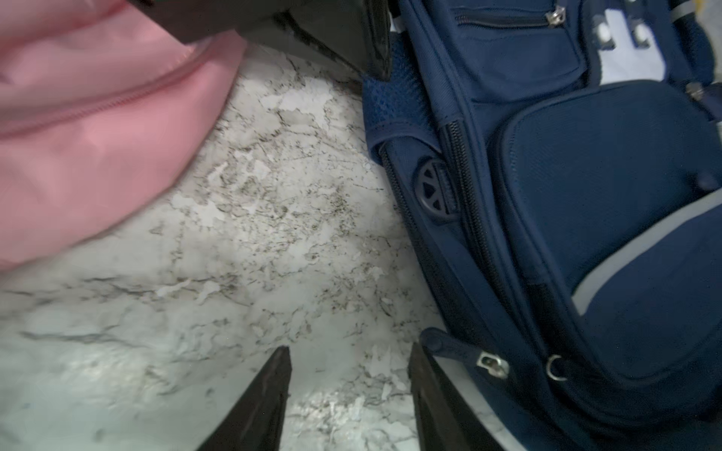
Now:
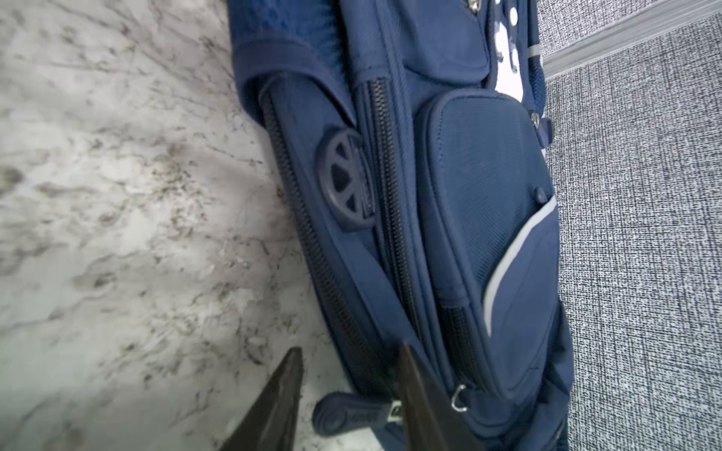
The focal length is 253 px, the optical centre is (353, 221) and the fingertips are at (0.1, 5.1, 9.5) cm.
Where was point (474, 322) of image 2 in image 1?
[558, 297]
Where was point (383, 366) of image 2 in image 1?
[473, 322]
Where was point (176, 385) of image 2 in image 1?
[346, 315]
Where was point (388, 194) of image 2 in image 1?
[467, 197]
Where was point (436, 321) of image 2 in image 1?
[519, 293]
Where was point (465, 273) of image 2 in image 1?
[544, 255]
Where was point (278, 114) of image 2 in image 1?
[390, 159]
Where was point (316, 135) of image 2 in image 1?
[412, 166]
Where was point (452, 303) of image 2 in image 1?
[535, 280]
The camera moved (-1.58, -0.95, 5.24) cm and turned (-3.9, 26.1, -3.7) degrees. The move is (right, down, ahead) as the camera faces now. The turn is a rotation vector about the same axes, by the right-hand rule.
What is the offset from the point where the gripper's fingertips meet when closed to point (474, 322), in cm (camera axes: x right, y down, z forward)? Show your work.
In image 1: (558, 297)
Lens distortion: small
Corrected for the turn = (558, 297) rotated by (3.9, -26.1, 3.7) degrees = (406, 272)
Disparity in x = 406 - 474 = -68 px
Pixels from centre = 406 - 353 = 53 px
Depth = (focal length × move right - pixels from centre × move ahead) / disparity = (253 × (-1.58) - 53 × 5.24) / (-68) = (-399.74 - 277.72) / (-68) = -677.46 / (-68) = 10.0 cm
Right of the camera ≈ 4.8 cm
Down from the camera ≈ 3.7 cm
From the fingertips = (right, down, depth) - fingertips = (4.8, 3.7, 10.0) - (0.1, 5.1, 9.5) = (4.7, -1.4, 0.5) cm
Would the fingertips close on that exact spot? maybe
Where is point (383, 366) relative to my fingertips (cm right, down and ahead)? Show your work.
In image 1: (473, 322)
Lens distortion: small
Corrected for the turn = (473, 322) rotated by (3.9, -26.1, 3.7) degrees = (343, 297)
Disparity in y = 297 - 366 = -69 px
Pixels from centre = 297 - 221 = 76 px
Depth = (focal length × move down - pixels from centre × move ahead) / disparity = (253 × (-0.95) - 76 × 5.24) / (-69) = (-240.35 - 398.24) / (-69) = -638.59 / (-69) = 9.3 cm
Right of the camera ≈ 1.1 cm
Down from the camera ≈ 5.0 cm
From the fingertips = (right, down, depth) - fingertips = (1.1, 5.0, 9.3) - (0.1, 5.1, 9.5) = (1.0, -0.1, -0.2) cm
Would the fingertips close on that exact spot? yes
